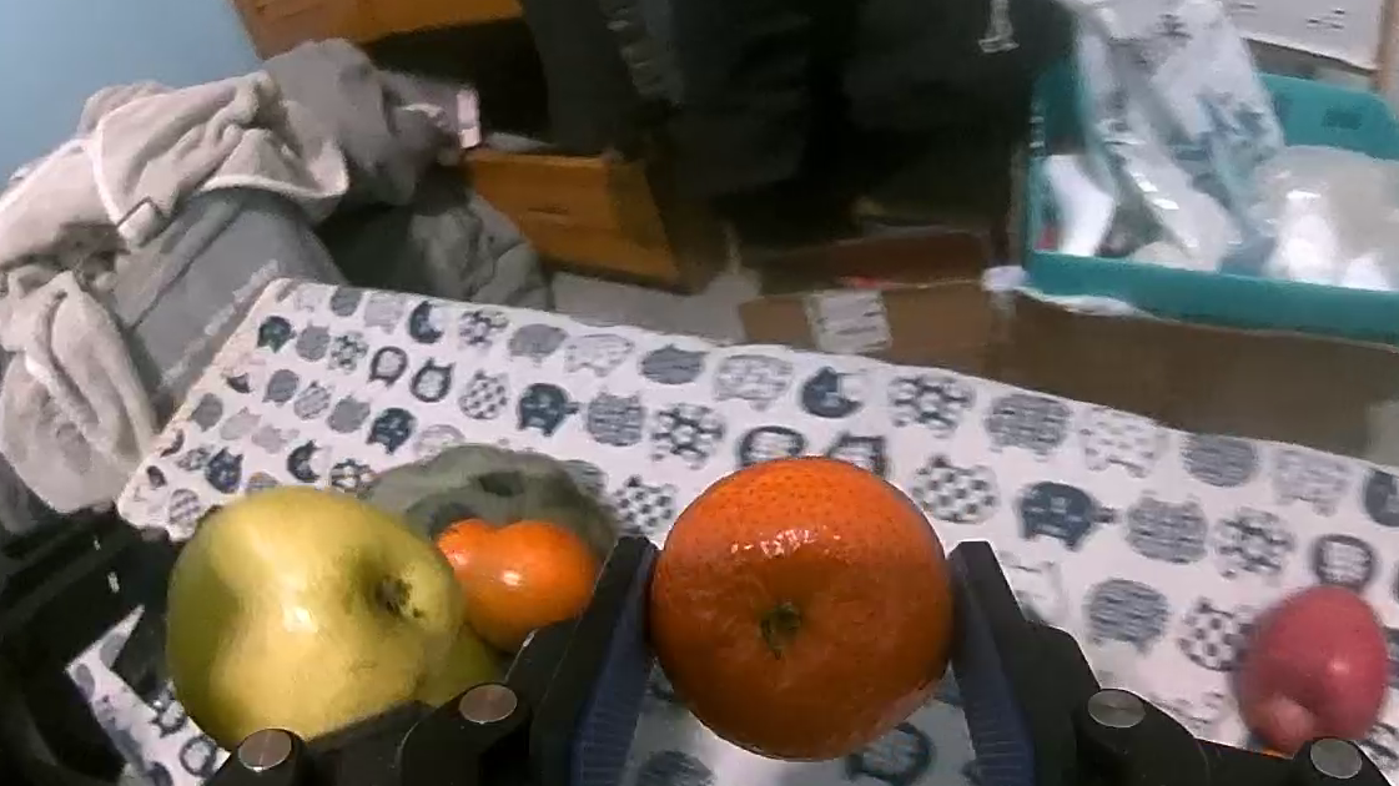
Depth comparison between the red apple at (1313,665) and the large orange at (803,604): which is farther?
It would be the red apple.

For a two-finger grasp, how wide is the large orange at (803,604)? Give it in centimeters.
I'd put it at 4.2 cm.

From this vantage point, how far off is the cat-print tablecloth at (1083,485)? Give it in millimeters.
It's 352 mm away.

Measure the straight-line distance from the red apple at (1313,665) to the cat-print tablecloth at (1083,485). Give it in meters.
Straight line: 0.146 m.

